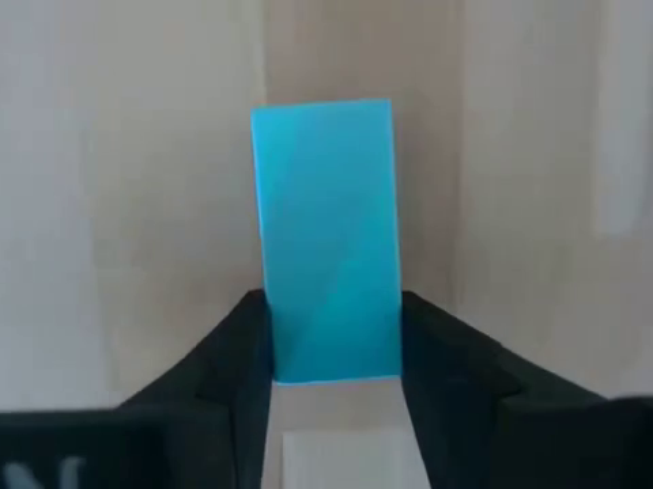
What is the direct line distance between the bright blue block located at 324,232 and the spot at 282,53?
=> 4.2 centimetres.
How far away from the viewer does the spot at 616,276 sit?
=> 10.8 centimetres.
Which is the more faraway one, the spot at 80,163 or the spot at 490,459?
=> The spot at 80,163.
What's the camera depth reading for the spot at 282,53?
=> 9.8 centimetres.
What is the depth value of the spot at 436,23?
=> 9.8 centimetres.
